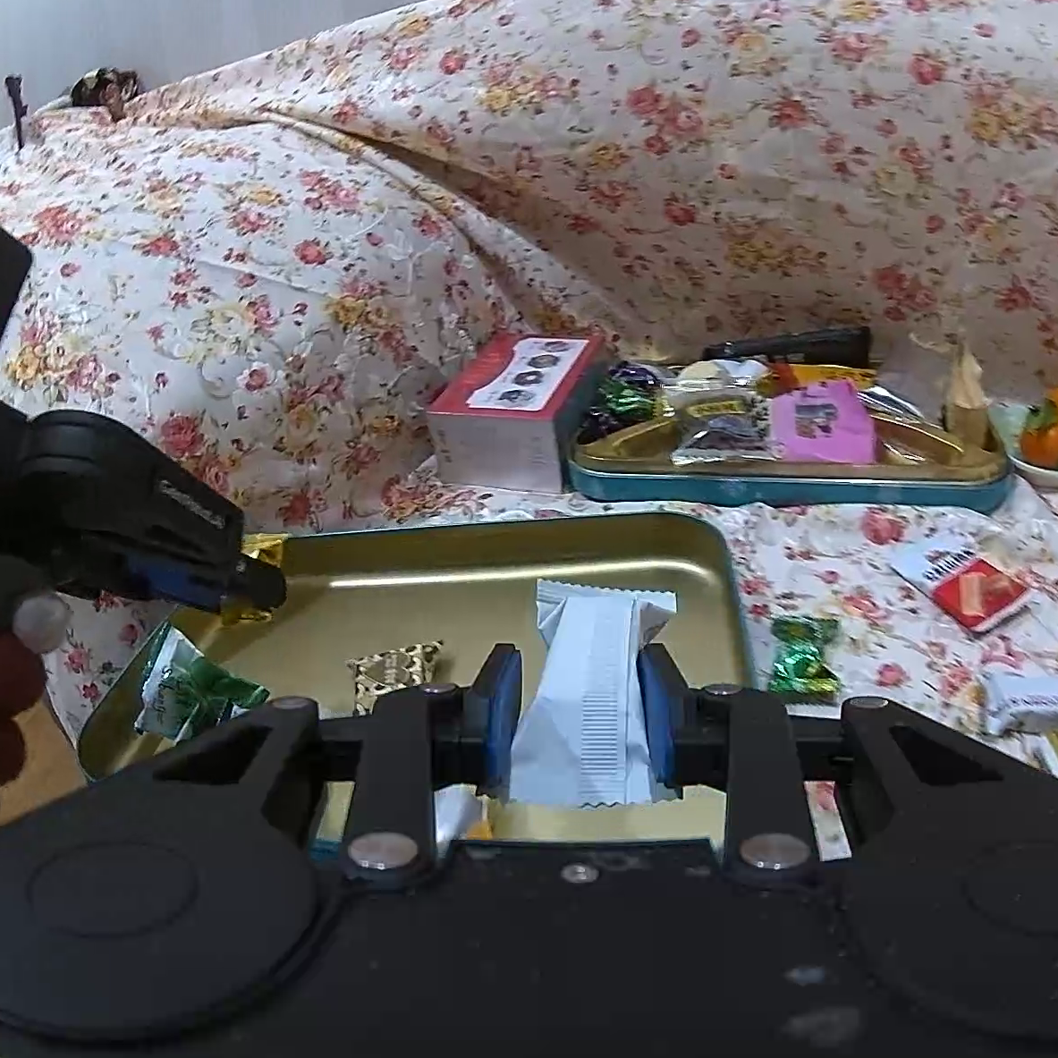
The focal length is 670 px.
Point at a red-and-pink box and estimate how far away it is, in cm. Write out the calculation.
Position in the image: (504, 420)
Endpoints: (435, 400), (583, 415)
Size in the image = √((583 - 435)² + (415 - 400)²) = 149 px
Real size ≈ 10.9 cm
Distance from the camera = focal length × real size / size in the image = 670 × 10.9 / 149 = 49.0 cm
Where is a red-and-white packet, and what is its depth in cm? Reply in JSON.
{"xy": [952, 573], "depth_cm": 31.7}
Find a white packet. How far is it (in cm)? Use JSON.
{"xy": [579, 747], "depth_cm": 11.4}
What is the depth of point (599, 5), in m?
0.422
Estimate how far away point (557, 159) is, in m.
0.484
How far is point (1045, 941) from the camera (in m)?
0.037
